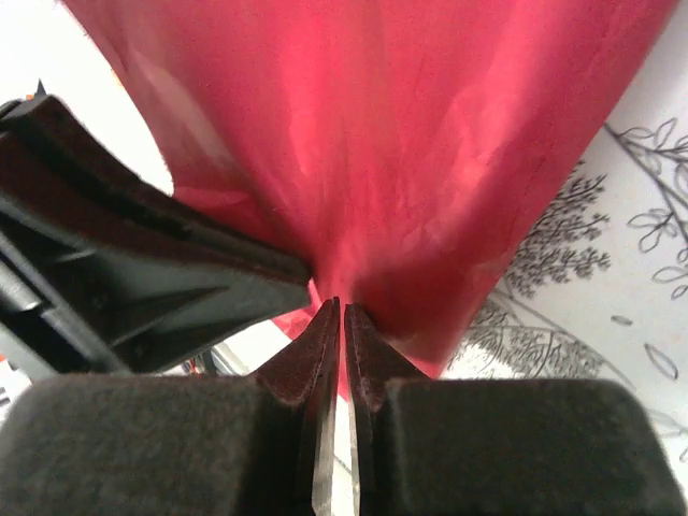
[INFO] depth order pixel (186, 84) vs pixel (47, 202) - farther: Pixel (186, 84)
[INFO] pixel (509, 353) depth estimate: 0.123 m
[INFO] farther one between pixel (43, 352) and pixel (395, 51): Pixel (43, 352)
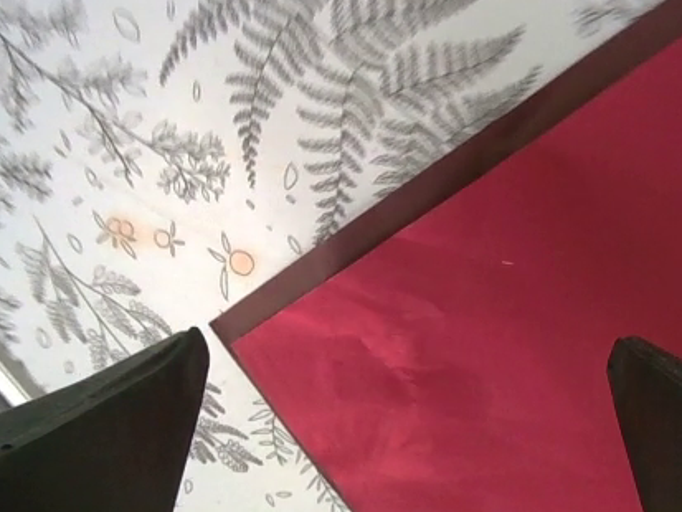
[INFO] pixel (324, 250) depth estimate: 0.215 m
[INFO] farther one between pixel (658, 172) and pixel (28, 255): Pixel (28, 255)
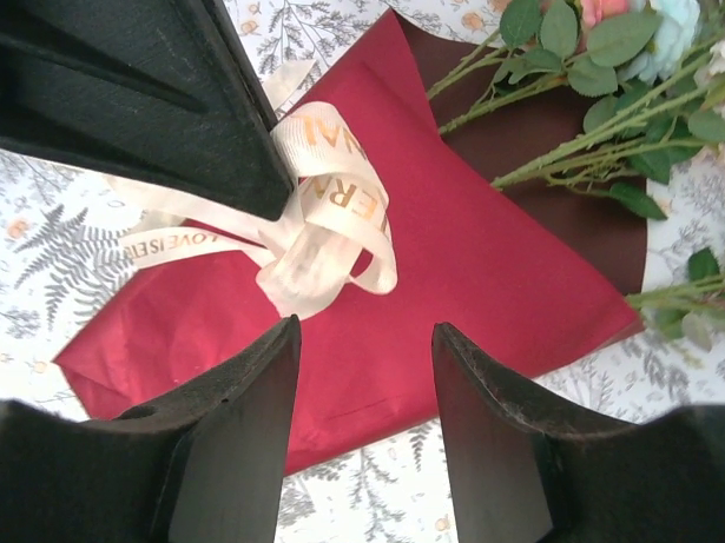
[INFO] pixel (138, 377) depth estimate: 0.302 m
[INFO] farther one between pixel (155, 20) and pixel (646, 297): Pixel (646, 297)
